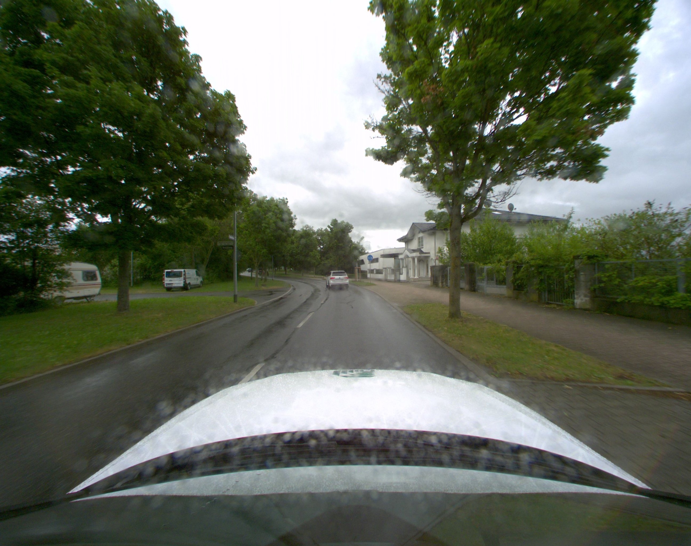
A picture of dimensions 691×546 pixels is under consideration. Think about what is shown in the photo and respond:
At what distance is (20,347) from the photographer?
482 cm

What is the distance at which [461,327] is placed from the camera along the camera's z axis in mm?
6086

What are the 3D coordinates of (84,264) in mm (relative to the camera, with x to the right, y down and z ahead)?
(-15451, -422, 15051)

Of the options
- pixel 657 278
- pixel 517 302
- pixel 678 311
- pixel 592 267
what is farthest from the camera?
pixel 517 302

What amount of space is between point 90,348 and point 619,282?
41.5 ft

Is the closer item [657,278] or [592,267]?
[657,278]

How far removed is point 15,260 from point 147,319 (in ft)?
23.9

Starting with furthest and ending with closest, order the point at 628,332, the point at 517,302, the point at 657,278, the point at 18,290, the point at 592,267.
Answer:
the point at 18,290, the point at 517,302, the point at 592,267, the point at 657,278, the point at 628,332

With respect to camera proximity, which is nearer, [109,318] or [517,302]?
[109,318]

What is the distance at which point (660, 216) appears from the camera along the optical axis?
7.31 meters

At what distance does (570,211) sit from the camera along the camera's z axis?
9312 mm

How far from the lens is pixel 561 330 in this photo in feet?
18.4

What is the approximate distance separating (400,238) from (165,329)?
120 ft

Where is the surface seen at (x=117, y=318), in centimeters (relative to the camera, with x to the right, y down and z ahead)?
(-705, 142, 783)

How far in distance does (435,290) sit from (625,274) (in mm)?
8722

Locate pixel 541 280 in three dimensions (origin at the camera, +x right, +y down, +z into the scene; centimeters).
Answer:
(721, 32, 975)

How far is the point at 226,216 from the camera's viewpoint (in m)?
10.5

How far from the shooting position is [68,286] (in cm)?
1177

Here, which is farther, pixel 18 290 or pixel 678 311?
pixel 18 290

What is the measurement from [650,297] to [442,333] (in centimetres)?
531

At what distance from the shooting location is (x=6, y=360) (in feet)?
13.5

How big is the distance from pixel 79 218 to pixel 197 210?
332 centimetres

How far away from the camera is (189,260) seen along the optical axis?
2938 centimetres
